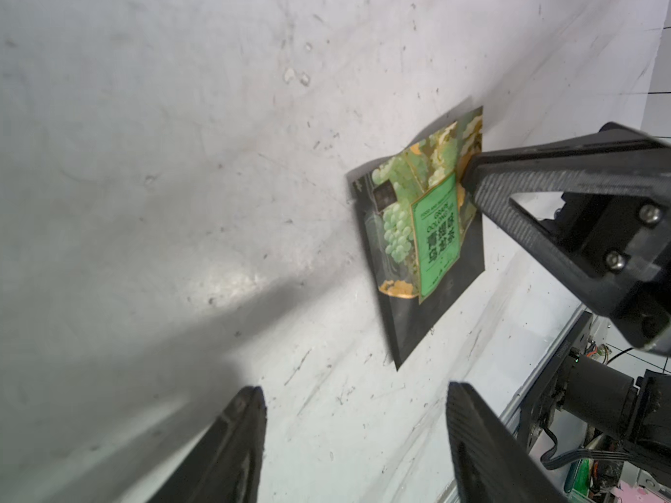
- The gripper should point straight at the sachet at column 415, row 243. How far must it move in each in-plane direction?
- right by 29 mm; up by 15 mm
